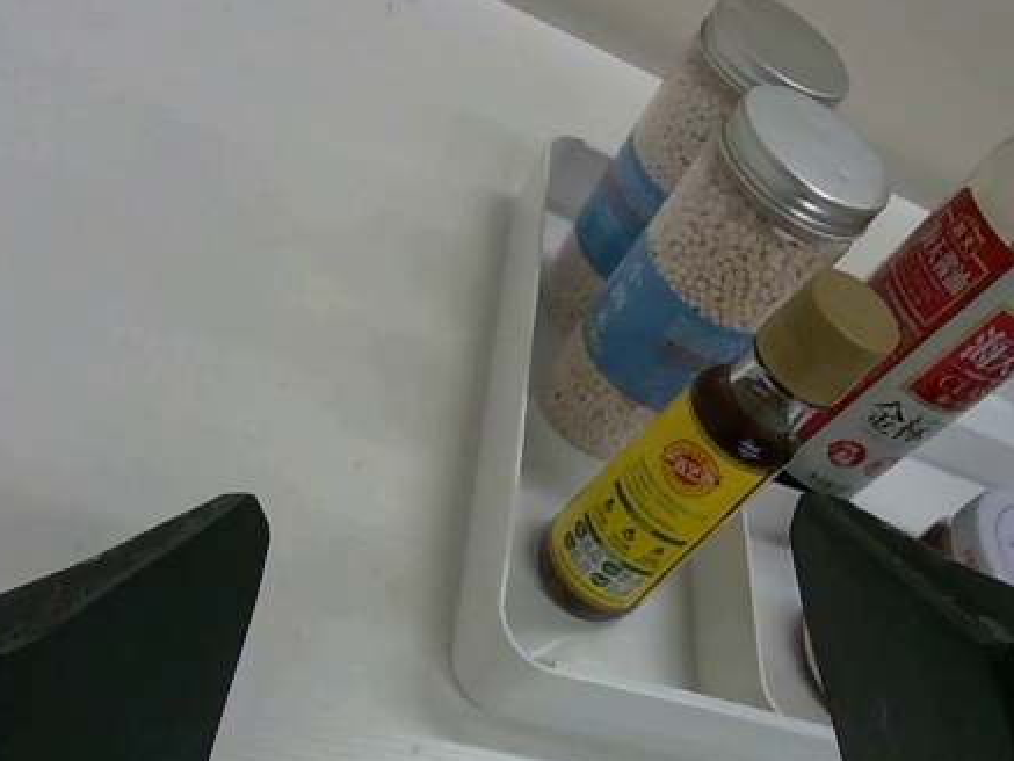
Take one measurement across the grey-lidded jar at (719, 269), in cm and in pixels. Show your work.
Physical size ≈ 15.4 cm
Edges: (578, 446), (839, 120)
Size in pixels = √((839 − 578)² + (446 − 120)²) = 418 px
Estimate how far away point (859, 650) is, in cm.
11.8
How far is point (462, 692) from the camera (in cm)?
29.0
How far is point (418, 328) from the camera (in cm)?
37.4
